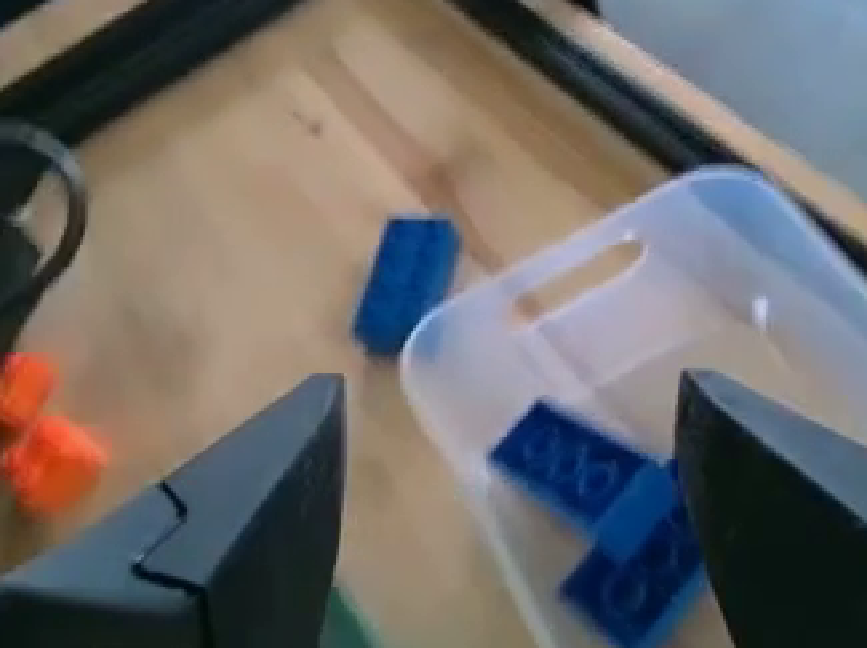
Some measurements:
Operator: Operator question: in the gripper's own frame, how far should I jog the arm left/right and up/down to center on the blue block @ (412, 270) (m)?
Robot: 0.022 m left, then 0.086 m down.
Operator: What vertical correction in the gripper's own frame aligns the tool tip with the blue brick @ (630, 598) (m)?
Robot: 0.143 m down.
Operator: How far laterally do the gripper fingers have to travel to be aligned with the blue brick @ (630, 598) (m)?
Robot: 0.051 m right.
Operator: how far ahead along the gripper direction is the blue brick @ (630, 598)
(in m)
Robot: 0.125 m.
